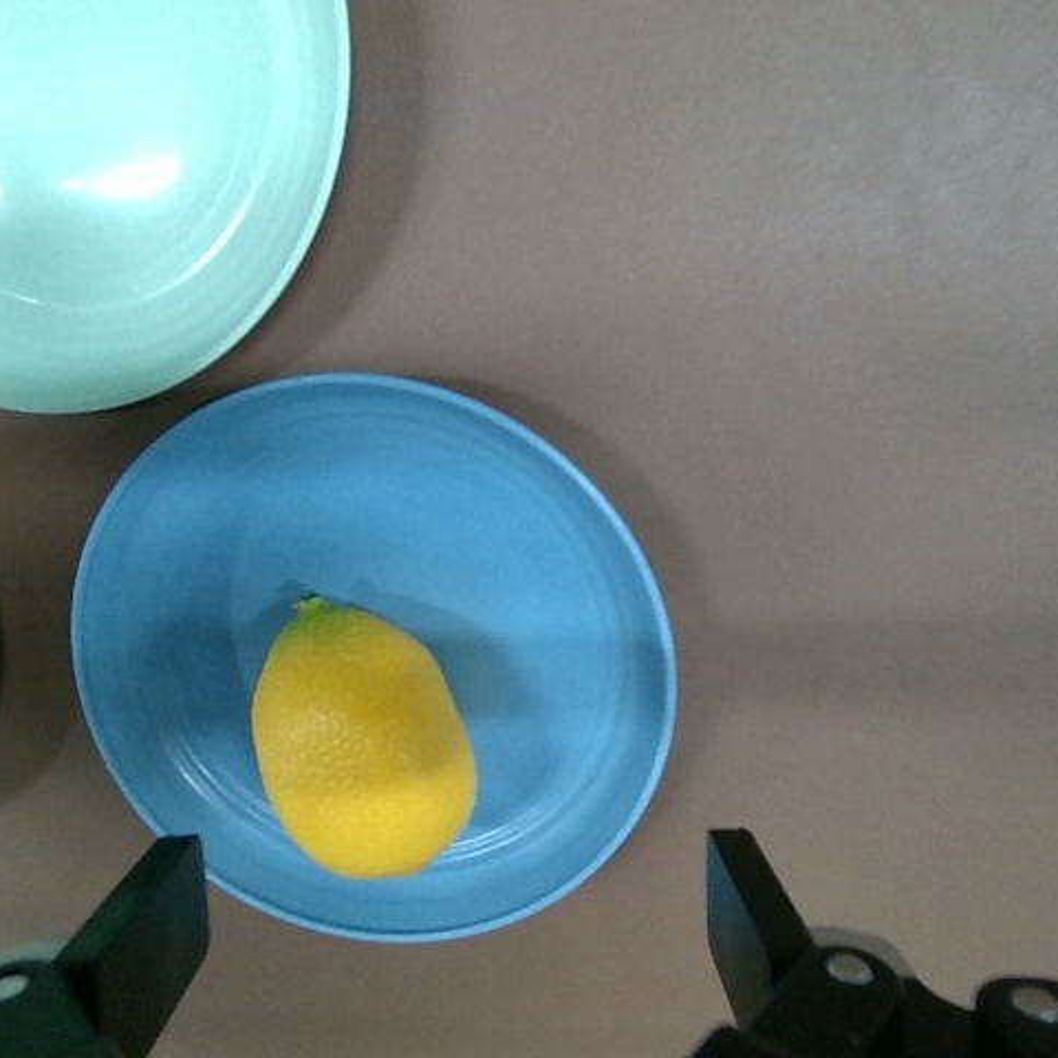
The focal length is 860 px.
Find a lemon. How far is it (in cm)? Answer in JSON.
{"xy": [364, 754], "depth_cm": 23.6}
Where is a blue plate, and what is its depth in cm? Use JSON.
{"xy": [393, 497], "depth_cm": 26.8}
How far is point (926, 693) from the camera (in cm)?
27.5
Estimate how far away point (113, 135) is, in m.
0.249
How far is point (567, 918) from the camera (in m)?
0.314
